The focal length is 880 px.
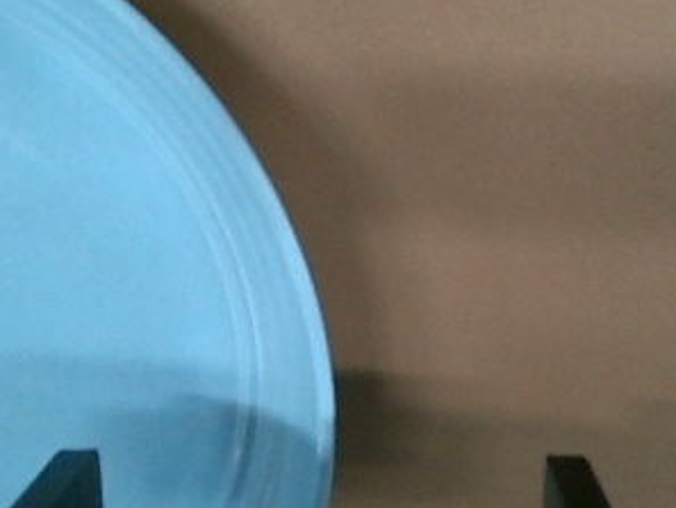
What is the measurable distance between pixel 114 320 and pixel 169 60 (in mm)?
56

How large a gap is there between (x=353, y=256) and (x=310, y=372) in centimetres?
2.5

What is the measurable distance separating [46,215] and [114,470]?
0.053m

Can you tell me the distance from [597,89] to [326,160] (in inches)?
2.10

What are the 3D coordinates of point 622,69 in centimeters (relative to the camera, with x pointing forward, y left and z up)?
(16.1, -5.4, 3.5)

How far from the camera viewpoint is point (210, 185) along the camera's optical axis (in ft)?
0.528

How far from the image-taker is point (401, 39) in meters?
0.162

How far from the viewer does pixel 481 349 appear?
180mm

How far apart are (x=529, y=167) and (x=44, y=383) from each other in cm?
10.4

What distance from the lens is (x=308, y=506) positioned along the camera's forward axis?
17.0 cm

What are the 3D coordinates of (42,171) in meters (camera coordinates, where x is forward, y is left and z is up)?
(0.168, 0.055, 0.016)

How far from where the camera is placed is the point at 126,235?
6.68 inches

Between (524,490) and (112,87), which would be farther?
(524,490)

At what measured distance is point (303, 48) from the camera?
0.538 ft

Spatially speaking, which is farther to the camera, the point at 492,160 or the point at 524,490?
the point at 524,490

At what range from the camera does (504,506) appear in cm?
19.0

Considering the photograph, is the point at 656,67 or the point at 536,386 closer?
the point at 656,67

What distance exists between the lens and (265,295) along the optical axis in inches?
6.56

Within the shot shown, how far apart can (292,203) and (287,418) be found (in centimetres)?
4.1

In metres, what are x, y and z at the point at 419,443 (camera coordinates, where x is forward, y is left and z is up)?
(0.187, -0.017, -0.039)

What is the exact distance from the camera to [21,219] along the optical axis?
6.73 inches
